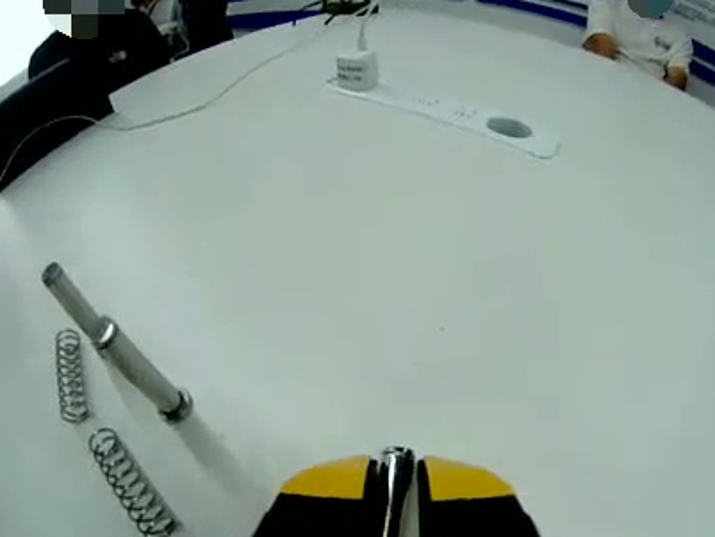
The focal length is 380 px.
[INFO] the spot at pixel <148, 354> camera distance (cm): 16
[INFO] farther from viewpoint the spot at pixel <633, 484> vs the spot at pixel <450, 250>: spot at pixel <450, 250>
[INFO] larger camera distance the spot at pixel <172, 411> or the spot at pixel <517, 209>: spot at pixel <517, 209>
[INFO] camera depth of the spot at pixel <682, 234> (cm): 20
